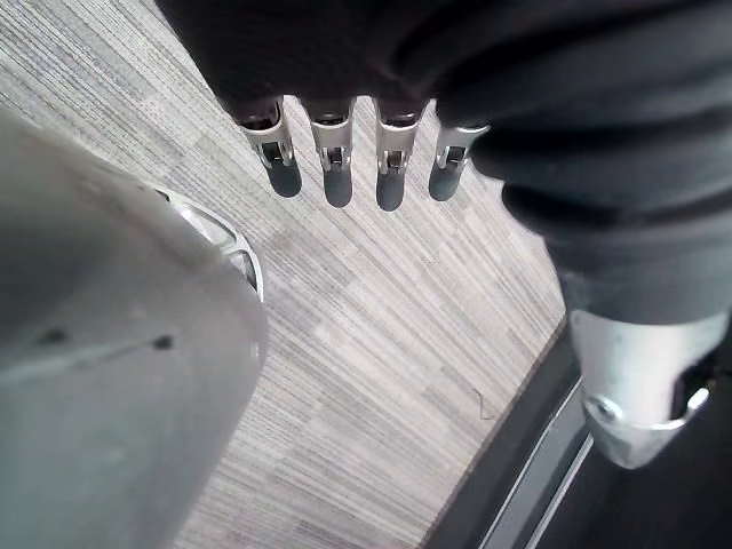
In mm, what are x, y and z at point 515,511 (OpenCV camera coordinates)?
(300, 492, 751)

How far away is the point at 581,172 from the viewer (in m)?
0.061

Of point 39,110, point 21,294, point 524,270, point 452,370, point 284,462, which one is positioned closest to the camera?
point 21,294

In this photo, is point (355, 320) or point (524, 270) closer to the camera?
point (355, 320)

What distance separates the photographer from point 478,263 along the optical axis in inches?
31.35

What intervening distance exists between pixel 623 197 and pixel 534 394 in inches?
37.02

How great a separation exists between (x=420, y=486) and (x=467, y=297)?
44.3 cm

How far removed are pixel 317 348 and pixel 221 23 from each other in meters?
0.605

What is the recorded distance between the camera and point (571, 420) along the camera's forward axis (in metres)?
0.814

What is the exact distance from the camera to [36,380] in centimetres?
14.0

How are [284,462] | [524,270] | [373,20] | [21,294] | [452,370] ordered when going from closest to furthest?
[373,20] < [21,294] < [284,462] < [452,370] < [524,270]

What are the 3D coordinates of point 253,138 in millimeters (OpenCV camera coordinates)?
(-44, -51, 123)

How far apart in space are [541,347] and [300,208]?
73.5 centimetres

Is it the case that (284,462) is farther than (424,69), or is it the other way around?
(284,462)

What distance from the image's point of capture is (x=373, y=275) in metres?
0.673

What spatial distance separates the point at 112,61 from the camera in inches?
17.77

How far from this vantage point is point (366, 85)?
0.077m

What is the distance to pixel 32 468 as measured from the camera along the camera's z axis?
135mm

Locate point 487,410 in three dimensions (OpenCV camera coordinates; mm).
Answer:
(278, 314, 867)

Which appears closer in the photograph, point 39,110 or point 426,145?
point 39,110

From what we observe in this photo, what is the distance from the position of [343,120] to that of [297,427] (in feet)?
2.060

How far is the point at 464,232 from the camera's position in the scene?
766 mm

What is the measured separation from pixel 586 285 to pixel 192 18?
0.098 metres
